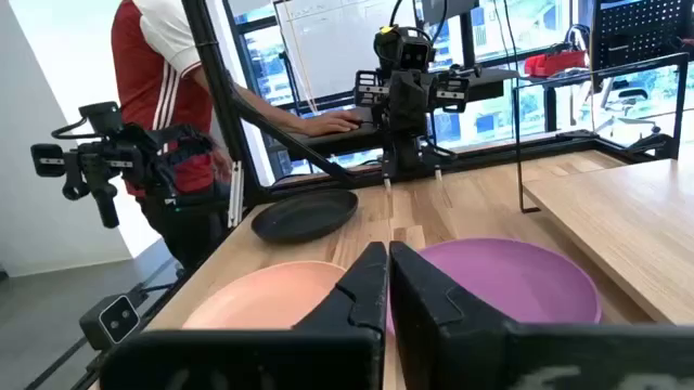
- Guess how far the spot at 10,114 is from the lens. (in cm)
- 231.0 cm
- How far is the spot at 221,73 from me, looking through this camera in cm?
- 71.2 cm
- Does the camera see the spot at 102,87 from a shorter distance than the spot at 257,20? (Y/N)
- Y
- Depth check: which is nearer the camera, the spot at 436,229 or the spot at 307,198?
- the spot at 436,229
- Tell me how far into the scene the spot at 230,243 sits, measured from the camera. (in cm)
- 62.8 cm
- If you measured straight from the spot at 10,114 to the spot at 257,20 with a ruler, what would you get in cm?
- 200.8 cm
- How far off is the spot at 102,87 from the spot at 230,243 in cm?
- 271.1 cm
